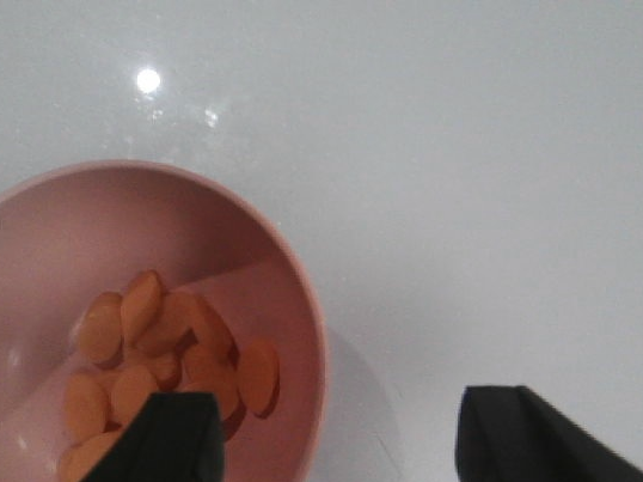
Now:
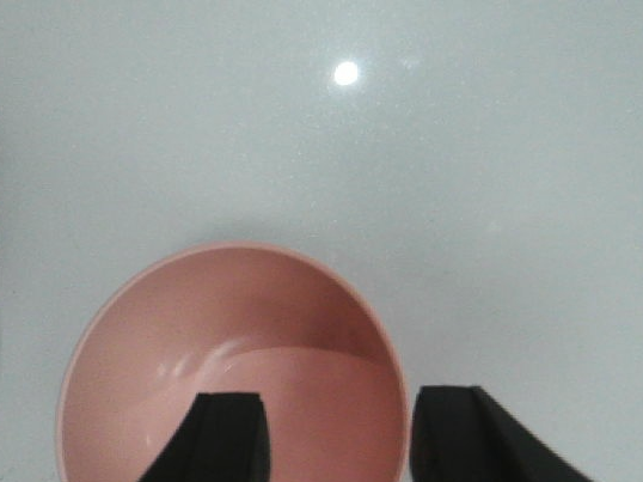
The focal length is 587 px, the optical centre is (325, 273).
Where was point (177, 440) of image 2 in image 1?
on the gripper
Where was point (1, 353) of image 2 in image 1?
out of view
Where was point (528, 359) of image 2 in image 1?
[318, 181]
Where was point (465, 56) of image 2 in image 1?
out of view
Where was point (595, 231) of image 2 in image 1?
[342, 41]
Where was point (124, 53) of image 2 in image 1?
out of view
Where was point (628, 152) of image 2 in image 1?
out of view
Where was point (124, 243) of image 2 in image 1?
out of view
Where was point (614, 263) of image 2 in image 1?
[368, 65]
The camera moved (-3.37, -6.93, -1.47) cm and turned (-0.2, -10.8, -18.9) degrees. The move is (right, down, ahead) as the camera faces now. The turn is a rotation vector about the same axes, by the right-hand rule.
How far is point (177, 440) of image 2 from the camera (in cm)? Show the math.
Match in image 1: it moves with the camera, so can't triangulate
Estimated depth ≈ 9.5 cm
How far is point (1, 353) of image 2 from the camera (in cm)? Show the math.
Match in image 1: out of view, so can't triangulate
Estimated depth ≈ 30.0 cm
